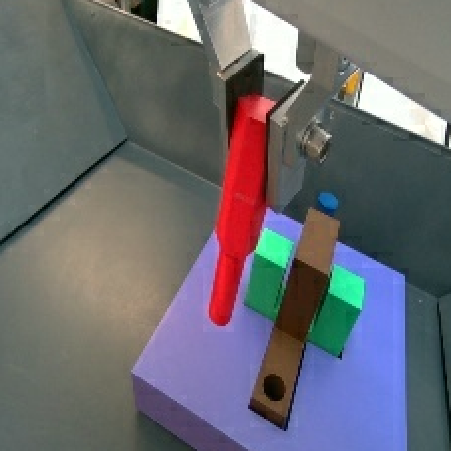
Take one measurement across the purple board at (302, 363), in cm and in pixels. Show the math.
Actual size ≈ 25.5 cm
Endpoints: (136, 363), (404, 363)
Size in pixels = 404 - 136 = 268 px
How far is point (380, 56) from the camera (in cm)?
6.7
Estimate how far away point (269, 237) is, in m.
0.297
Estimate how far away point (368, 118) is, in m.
0.415
